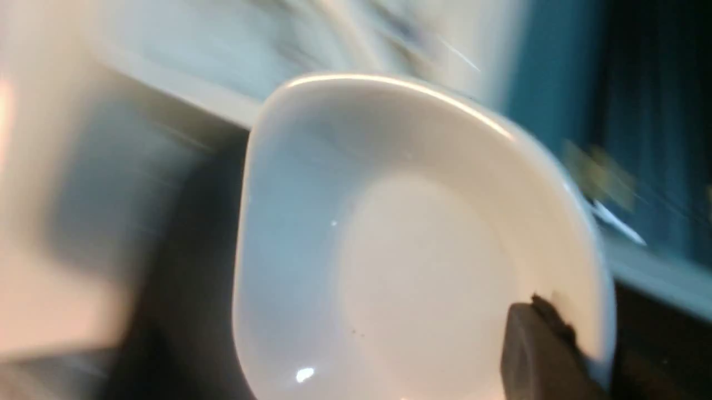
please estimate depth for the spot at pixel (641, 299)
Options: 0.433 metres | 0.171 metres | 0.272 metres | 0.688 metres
0.272 metres
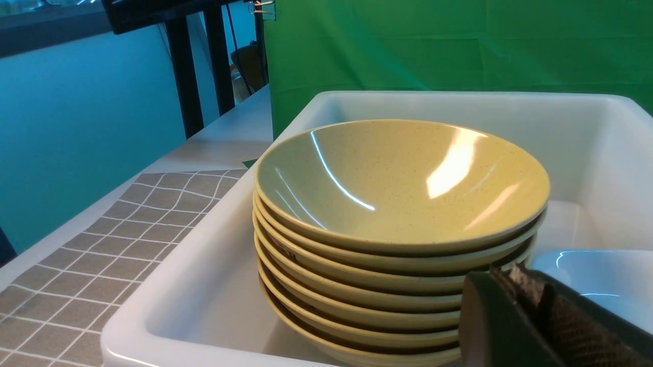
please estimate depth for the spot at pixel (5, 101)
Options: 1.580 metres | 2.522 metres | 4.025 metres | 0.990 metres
1.580 metres
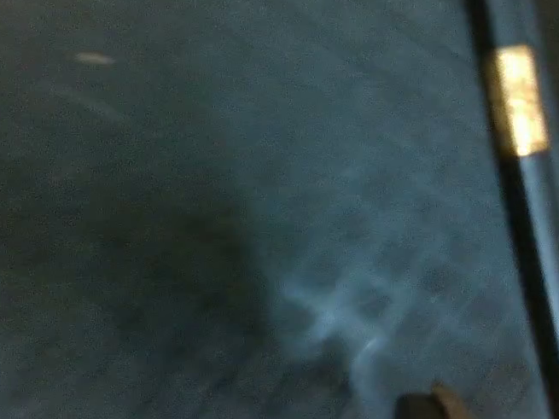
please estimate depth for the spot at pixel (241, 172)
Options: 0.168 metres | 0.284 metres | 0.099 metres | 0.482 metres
0.168 metres
